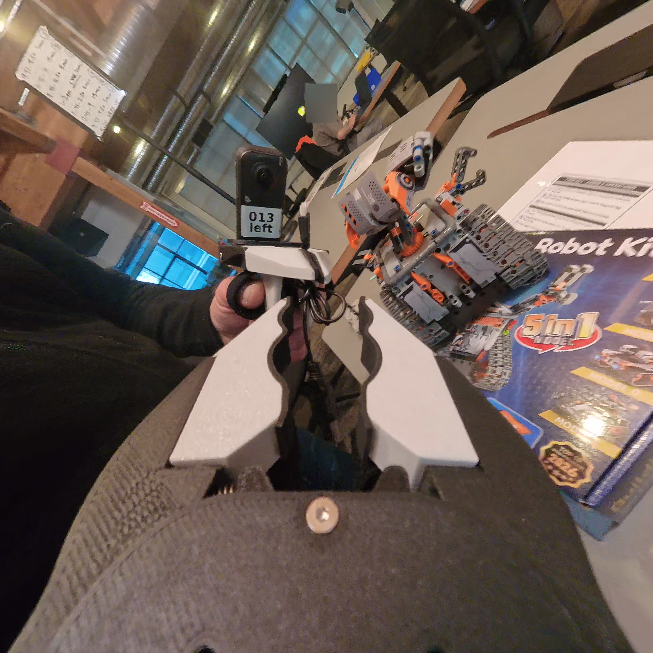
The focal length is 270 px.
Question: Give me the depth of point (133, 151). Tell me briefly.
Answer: Estimated at 447 cm.

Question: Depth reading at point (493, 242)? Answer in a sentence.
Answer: That's 28 cm.

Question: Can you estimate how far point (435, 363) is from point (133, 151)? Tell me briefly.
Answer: Estimated: 613 cm.

